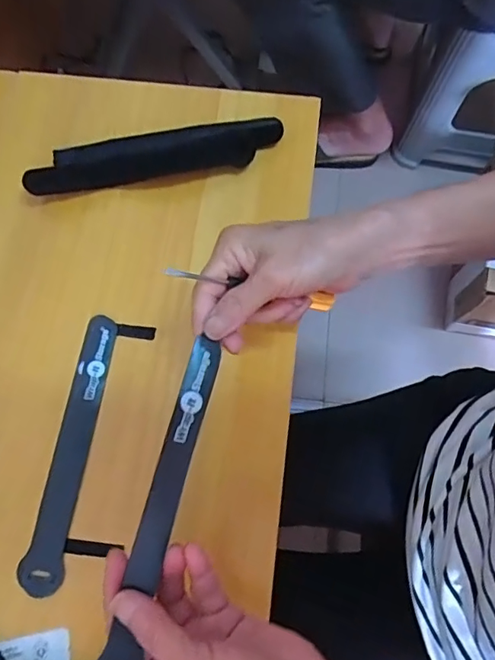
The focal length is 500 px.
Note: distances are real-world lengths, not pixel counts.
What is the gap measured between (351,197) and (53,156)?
74.2cm

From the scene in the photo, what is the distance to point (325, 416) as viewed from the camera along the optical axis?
50.9cm

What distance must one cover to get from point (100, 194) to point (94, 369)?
0.522ft

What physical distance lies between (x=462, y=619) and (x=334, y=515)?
6.04 inches

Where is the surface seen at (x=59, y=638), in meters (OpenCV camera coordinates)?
(-0.126, 0.207, 0.336)

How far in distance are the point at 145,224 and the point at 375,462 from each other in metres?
0.313

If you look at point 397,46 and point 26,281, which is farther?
point 397,46

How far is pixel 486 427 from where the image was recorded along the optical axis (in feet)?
1.242

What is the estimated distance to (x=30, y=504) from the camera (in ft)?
1.290

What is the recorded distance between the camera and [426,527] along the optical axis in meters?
0.384

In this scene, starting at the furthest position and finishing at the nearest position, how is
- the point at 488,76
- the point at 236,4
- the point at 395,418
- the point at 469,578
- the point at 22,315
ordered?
the point at 236,4 > the point at 488,76 > the point at 395,418 > the point at 22,315 > the point at 469,578

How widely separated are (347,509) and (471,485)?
15.8cm

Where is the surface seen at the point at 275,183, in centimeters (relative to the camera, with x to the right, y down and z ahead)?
(2.6, -13.5, 46.0)

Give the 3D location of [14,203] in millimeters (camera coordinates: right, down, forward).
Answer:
(-202, -109, 431)

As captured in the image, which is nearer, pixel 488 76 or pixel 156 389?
pixel 156 389

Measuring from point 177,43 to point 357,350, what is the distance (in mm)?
714

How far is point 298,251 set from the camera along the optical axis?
0.290m

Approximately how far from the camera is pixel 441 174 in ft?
3.381

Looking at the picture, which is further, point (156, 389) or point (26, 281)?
point (26, 281)

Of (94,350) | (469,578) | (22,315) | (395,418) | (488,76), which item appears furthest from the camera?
(488,76)

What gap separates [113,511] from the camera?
1.180 feet

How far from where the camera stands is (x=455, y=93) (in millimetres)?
863

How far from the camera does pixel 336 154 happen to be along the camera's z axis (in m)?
1.002
